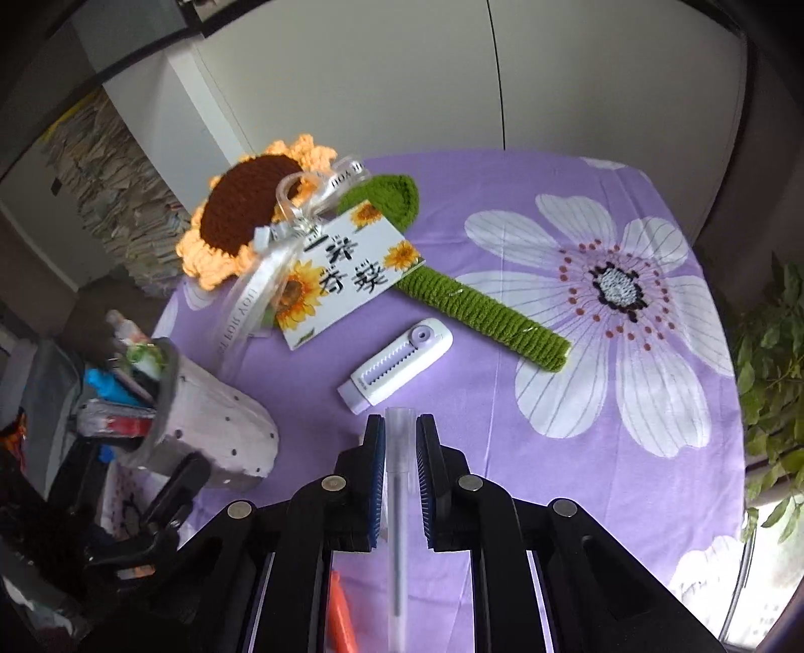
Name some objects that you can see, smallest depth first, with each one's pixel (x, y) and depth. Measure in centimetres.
polka dot pen holder: [196, 411], 12.7 cm
white ribbon: [247, 301], 20.0 cm
sunflower greeting card: [357, 255], 21.8 cm
crochet sunflower: [217, 246], 26.2 cm
polka dot pen holder: [396, 197], 26.9 cm

